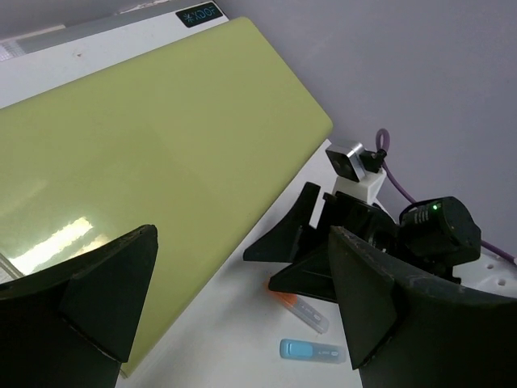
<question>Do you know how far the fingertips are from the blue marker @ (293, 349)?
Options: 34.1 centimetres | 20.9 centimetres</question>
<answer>34.1 centimetres</answer>
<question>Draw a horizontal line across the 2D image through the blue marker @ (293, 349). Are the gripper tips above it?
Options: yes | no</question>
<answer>yes</answer>
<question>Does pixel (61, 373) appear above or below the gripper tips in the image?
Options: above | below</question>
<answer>below</answer>
